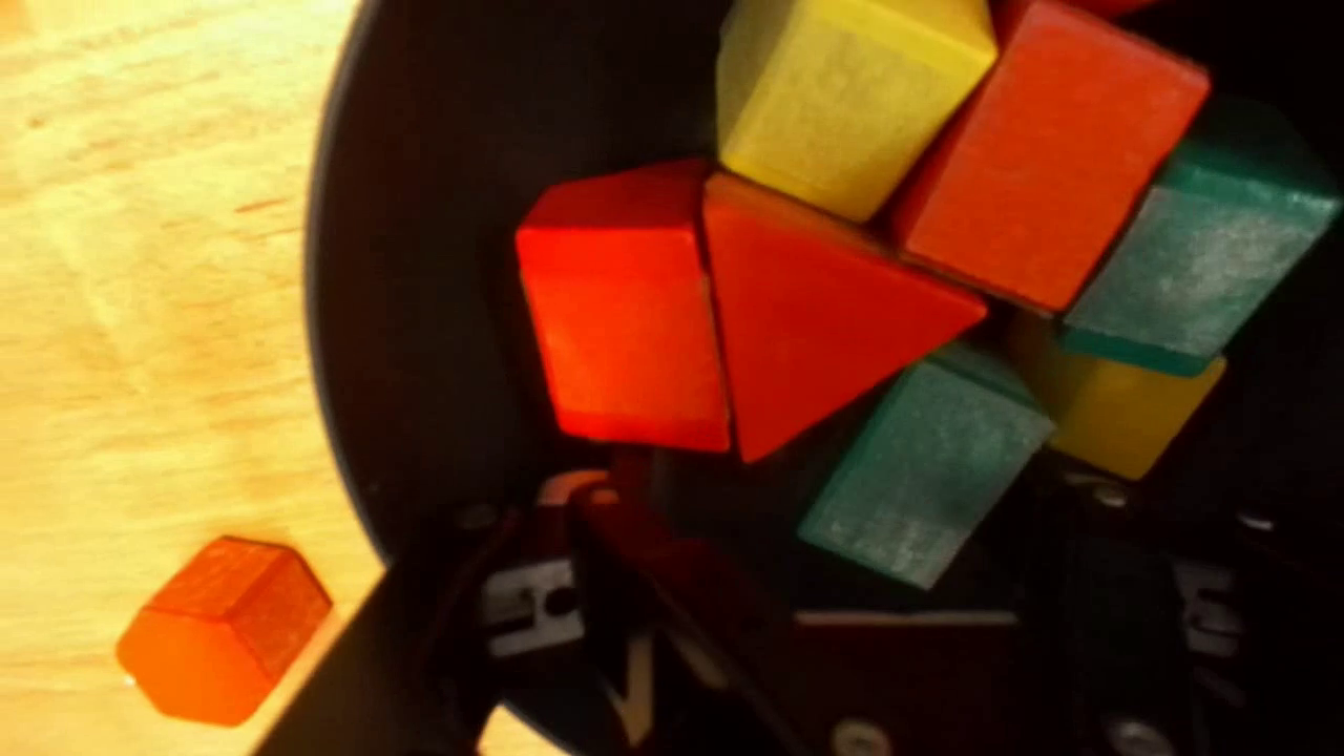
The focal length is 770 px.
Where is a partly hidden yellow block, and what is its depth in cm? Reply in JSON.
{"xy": [1128, 404], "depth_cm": 12.4}
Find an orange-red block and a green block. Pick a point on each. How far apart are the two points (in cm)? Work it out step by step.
Orange-red block: at (1061, 158), depth ≈ 10.1 cm
Green block: at (924, 473), depth ≈ 12.8 cm
Difference across the image ≈ 4.5 cm
Depth difference = 12.8 - 10.1 = 2.7 cm
Total distance = sqrt(difference across the image^2 + depth difference^2) = sqrt(4.5^2 + 2.7^2) = 5.2 cm
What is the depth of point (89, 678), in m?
0.229
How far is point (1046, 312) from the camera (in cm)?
11.1
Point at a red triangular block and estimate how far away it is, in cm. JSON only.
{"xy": [818, 315], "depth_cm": 11.0}
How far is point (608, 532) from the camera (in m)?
0.110
